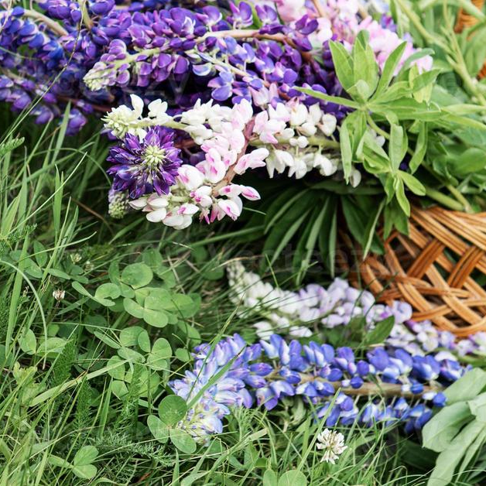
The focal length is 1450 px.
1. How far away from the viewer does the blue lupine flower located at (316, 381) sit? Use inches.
48.1 in
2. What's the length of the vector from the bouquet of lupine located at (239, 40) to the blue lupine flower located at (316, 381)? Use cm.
29.7 cm
